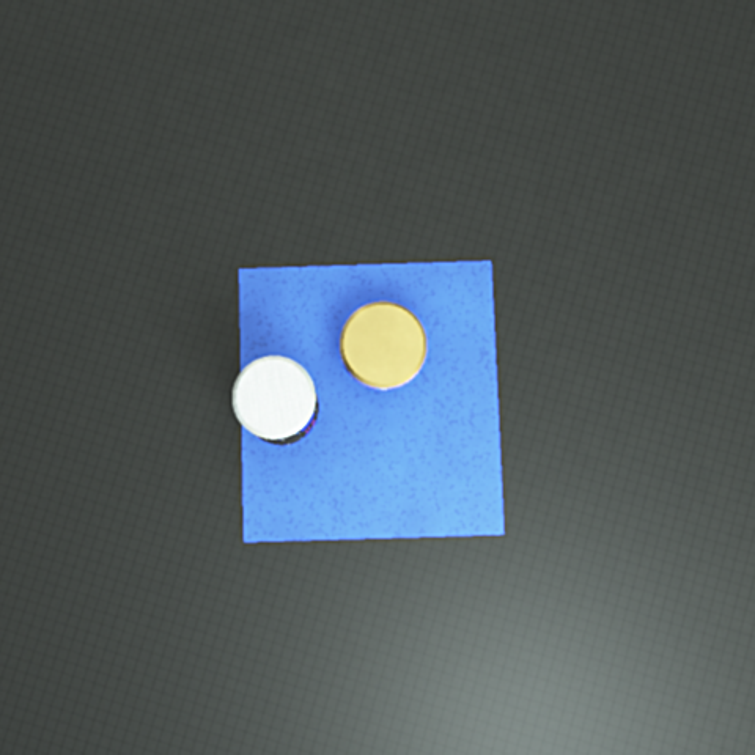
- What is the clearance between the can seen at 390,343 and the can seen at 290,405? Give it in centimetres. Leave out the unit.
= 3.6
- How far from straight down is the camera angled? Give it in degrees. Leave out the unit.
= 7
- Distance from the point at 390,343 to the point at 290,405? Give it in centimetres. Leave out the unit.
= 13.6
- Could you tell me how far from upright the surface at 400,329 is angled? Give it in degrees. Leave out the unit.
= 90
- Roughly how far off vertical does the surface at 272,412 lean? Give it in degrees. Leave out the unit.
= 90
